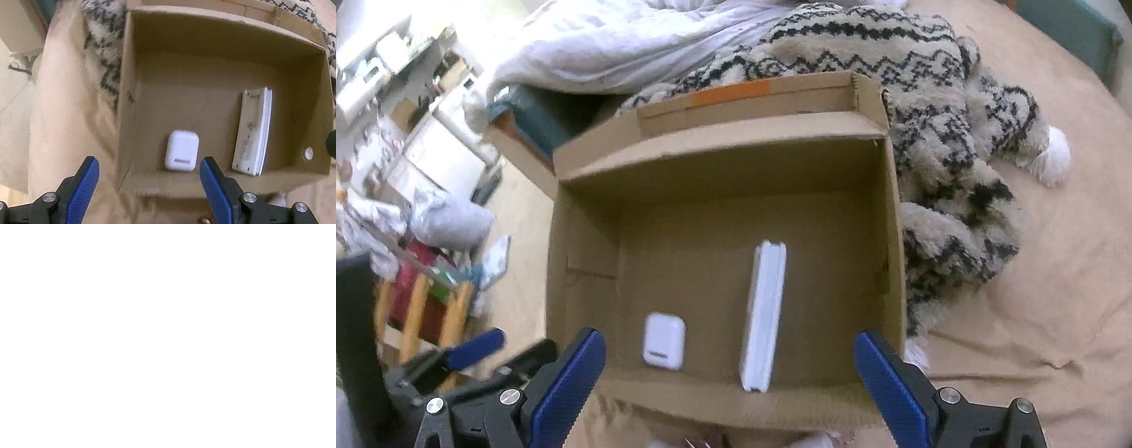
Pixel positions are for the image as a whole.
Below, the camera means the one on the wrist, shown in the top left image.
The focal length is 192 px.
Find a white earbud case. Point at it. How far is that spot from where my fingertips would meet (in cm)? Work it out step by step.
Where the fingertips would meet: at (149, 158), depth ≈ 13.1 cm
White earbud case: at (182, 150), depth ≈ 24.8 cm
Ahead = object depth - fingertip depth = 24.8 - 13.1 = 11.7 cm
Right of the fingertips ≈ 4.3 cm
Down from the fingertips ≈ 2.1 cm
Distance = √(ahead² + right² + down²) = √(11.7² + 4.3² + 2.1²) = 12.6 cm
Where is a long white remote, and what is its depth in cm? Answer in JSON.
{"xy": [252, 132], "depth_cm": 23.9}
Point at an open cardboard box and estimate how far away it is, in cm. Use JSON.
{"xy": [304, 177], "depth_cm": 18.6}
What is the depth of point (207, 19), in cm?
18.4
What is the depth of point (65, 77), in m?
0.325
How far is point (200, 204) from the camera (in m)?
0.235
